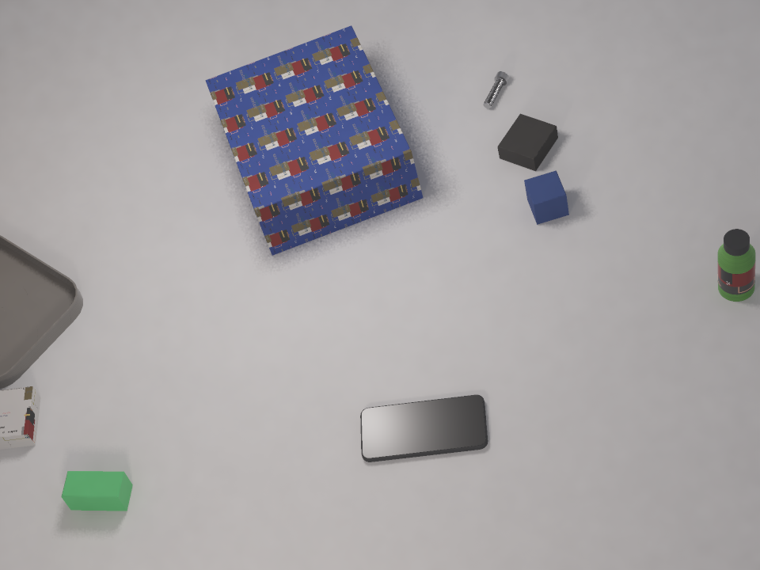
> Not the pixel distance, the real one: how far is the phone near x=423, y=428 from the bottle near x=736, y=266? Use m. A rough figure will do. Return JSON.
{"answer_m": 0.4}
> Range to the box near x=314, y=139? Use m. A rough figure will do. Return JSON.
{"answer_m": 2.0}
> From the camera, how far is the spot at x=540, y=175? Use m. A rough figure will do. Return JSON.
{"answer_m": 2.0}
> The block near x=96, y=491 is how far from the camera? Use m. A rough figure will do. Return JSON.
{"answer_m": 1.9}
